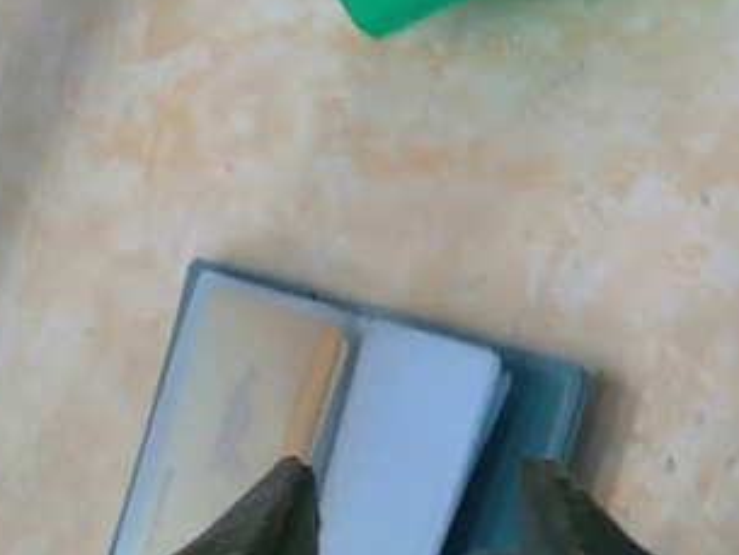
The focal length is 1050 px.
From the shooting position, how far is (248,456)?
296 mm

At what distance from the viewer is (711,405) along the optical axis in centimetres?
22.1

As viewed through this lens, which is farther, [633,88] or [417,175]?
[417,175]

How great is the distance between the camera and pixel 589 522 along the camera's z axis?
0.364ft

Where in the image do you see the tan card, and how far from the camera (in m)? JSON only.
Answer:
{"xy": [245, 401], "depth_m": 0.301}

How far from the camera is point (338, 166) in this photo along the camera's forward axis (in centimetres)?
31.9

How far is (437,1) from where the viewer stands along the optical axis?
268 millimetres

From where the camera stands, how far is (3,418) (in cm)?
41.3

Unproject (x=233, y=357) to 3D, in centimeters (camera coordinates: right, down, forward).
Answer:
(-3.9, 2.4, 30.8)

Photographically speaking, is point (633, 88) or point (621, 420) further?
point (633, 88)

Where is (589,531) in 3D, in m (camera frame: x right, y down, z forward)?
(0.023, 0.027, 0.107)

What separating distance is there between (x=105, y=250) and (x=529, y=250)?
0.188 m

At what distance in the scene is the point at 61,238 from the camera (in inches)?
16.35

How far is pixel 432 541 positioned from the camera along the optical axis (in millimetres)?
227

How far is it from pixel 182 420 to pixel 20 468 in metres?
0.111

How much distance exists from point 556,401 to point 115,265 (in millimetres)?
208

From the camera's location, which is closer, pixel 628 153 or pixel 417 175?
pixel 628 153
